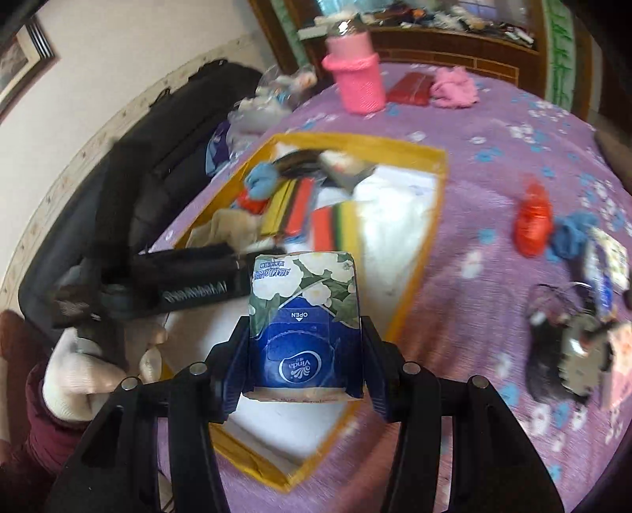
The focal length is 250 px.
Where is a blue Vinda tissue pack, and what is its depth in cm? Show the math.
Pixel: (304, 316)
Edge pixels: (249, 329), (360, 325)
Span in pixels = sqrt((360 - 249)^2 + (329 - 325)^2) = 111 px
True span ≈ 5.1 cm
Depth = focal length * true span / span in pixels = 250 * 5.1 / 111 = 11.5 cm
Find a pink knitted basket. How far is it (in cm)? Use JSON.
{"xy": [359, 83], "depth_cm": 30.7}
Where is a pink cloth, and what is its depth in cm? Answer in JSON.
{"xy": [454, 89], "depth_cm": 28.9}
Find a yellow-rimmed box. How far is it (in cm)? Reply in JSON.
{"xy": [434, 158], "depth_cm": 21.1}
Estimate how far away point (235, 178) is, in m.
0.290
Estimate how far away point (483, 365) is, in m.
0.130
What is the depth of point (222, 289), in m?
0.132
